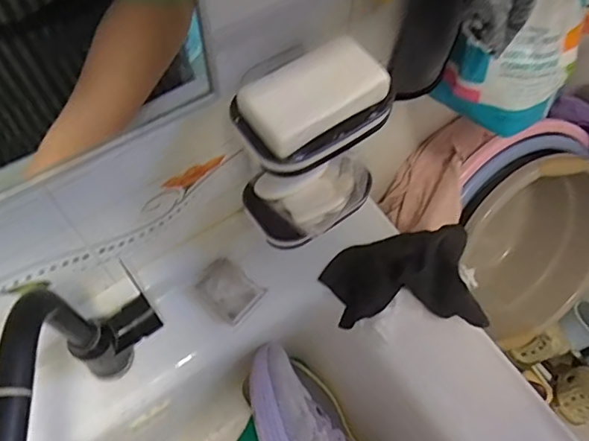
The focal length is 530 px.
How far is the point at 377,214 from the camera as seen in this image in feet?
2.186

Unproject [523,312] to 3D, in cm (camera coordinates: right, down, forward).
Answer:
(41.5, 16.7, 96.0)

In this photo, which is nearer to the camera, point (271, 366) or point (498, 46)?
point (498, 46)

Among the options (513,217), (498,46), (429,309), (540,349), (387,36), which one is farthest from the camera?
(540,349)

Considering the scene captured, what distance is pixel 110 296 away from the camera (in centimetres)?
57.8

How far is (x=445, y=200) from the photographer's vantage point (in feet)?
2.489

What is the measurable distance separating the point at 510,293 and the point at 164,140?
28.06 inches

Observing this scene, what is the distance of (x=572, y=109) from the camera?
2.787ft

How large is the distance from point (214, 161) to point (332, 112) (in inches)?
6.77

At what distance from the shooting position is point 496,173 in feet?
2.615

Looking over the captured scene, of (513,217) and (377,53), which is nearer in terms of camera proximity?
(377,53)

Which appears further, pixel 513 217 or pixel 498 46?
pixel 513 217

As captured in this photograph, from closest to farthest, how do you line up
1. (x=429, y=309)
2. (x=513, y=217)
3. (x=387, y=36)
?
(x=387, y=36) → (x=429, y=309) → (x=513, y=217)

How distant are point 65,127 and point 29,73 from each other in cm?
13.5

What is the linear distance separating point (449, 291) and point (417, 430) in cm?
15.2

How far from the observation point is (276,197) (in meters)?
0.531

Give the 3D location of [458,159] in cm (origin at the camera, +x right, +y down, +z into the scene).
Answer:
(23.2, -8.6, 74.5)

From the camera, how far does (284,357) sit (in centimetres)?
63.1

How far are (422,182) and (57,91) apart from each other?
1.712ft

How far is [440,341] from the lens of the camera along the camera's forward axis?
57.7 centimetres

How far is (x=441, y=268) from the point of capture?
22.31 inches

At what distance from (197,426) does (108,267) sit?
25.2cm

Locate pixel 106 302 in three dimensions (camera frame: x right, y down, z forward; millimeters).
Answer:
(-205, 89, 578)
